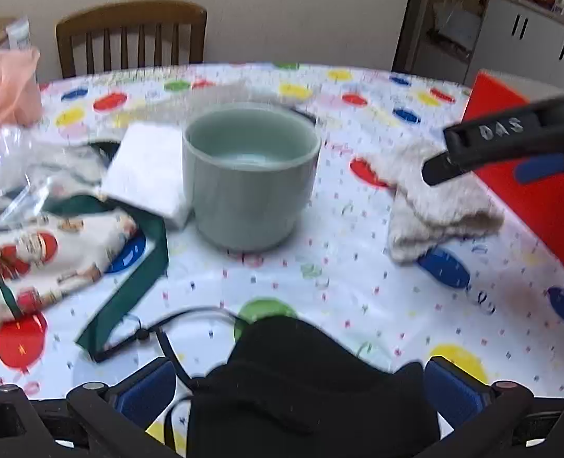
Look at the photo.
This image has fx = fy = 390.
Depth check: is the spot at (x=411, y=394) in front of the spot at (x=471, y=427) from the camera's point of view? No
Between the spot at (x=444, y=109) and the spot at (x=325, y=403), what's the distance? 515 millimeters
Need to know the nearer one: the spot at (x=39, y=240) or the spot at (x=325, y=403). The spot at (x=325, y=403)
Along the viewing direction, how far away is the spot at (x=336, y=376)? 194 millimeters
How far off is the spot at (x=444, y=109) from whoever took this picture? 549 millimeters
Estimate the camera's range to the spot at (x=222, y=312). 229 millimeters
